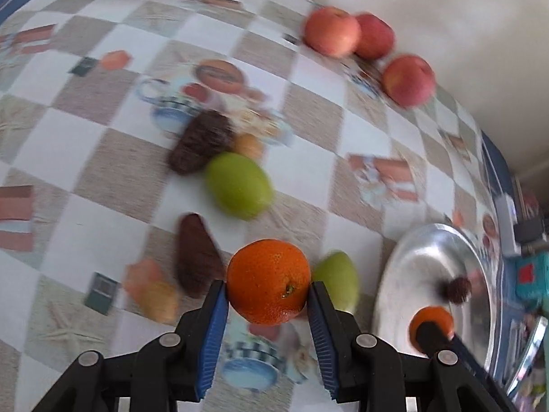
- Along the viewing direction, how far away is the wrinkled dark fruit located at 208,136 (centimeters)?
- ~18.9 cm
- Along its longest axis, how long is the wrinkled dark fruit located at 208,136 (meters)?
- ~0.054 m
